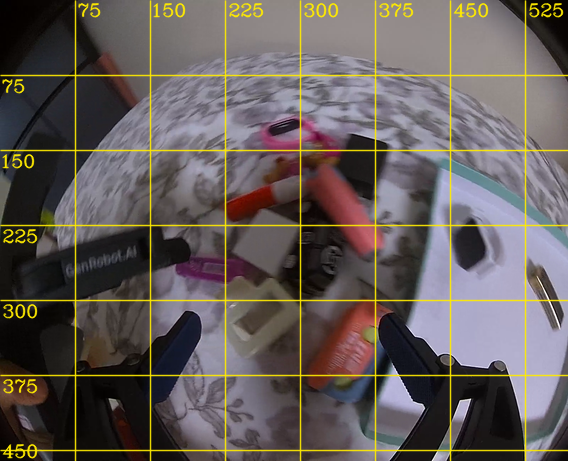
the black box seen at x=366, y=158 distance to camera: 16.8cm
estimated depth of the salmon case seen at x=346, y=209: 13.6cm
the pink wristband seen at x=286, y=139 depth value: 23.0cm
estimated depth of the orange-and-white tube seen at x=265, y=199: 16.8cm
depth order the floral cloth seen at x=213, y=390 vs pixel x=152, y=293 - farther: pixel x=152, y=293
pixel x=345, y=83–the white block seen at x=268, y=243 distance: 29.8cm
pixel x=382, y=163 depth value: 16.4cm
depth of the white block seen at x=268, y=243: 15.8cm
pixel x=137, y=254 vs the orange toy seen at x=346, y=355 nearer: pixel x=137, y=254
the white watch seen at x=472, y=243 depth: 12.2cm
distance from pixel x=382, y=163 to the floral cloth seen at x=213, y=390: 23.7cm
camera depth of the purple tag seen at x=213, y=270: 16.1cm
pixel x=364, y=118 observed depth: 22.1cm
